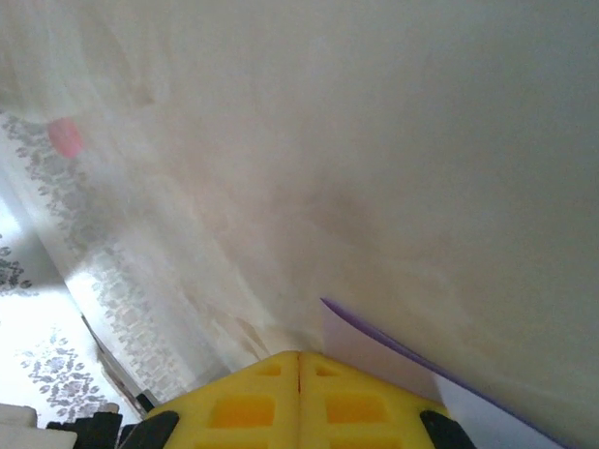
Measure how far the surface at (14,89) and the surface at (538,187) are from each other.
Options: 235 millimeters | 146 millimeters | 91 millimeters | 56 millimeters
235 millimeters
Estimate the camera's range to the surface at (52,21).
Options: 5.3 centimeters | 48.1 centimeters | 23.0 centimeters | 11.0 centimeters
11.0 centimeters
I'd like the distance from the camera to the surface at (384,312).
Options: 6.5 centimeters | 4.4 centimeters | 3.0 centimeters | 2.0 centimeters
6.5 centimeters
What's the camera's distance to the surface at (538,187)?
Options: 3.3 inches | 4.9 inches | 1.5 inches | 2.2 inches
1.5 inches
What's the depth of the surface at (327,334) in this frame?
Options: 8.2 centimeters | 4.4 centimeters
8.2 centimeters
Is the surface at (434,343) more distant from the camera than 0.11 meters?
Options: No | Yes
No
